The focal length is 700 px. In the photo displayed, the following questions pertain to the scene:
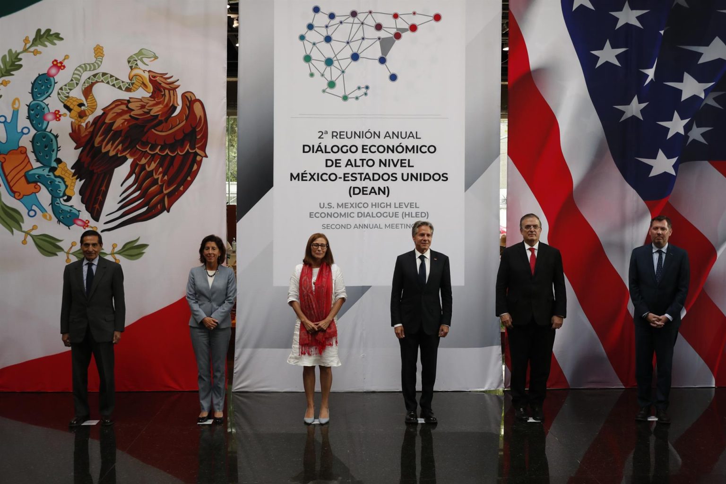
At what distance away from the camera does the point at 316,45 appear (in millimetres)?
6355

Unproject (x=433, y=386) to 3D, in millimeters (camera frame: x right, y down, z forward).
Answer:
(561, 1158, 5582)

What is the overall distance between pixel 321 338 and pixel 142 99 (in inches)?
113

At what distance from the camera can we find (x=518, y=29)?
21.3ft

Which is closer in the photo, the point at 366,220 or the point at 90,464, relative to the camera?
the point at 90,464

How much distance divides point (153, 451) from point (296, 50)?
3656 mm

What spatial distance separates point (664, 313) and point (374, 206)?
8.49ft

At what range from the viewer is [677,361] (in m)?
6.62

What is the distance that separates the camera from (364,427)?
5234mm

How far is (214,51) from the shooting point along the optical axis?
6.38 meters

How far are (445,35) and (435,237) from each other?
187 centimetres

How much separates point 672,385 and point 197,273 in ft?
15.0

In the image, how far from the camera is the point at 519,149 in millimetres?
6477

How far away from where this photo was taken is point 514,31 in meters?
6.49

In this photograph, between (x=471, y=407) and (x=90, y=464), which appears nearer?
(x=90, y=464)

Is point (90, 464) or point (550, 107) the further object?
point (550, 107)

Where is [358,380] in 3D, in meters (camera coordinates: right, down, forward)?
(-0.05, 1.27, 6.40)

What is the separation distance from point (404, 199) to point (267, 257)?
1.36 metres

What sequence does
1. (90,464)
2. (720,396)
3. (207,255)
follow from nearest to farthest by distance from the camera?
(90,464)
(207,255)
(720,396)

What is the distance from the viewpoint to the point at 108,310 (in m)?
5.28

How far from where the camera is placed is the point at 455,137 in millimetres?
6414

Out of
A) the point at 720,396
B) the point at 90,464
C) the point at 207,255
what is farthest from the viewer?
the point at 720,396

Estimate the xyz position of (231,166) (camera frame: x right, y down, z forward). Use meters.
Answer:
(-2.27, -1.30, 12.07)
